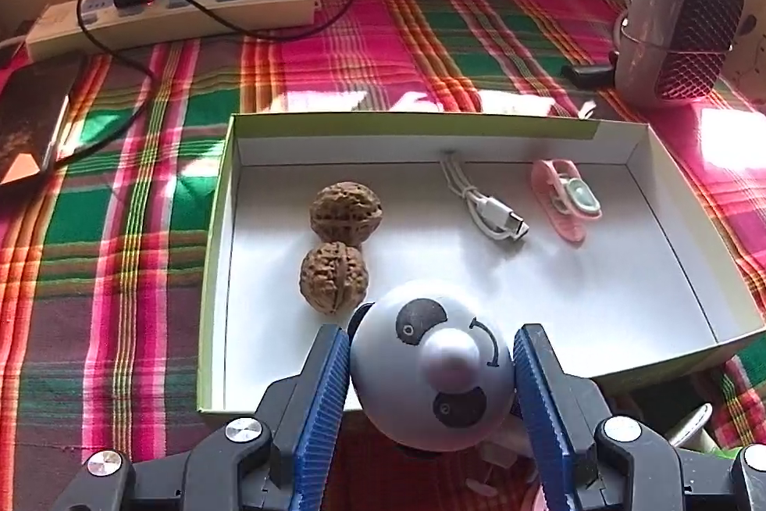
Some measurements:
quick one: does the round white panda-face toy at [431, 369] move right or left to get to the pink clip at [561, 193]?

right

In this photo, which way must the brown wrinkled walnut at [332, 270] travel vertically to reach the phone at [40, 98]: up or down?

up

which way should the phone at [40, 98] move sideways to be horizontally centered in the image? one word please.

right

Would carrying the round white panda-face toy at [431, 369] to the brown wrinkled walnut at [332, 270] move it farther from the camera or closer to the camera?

farther

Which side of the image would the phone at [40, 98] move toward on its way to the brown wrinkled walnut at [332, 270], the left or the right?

right

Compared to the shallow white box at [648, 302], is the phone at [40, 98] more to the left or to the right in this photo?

left

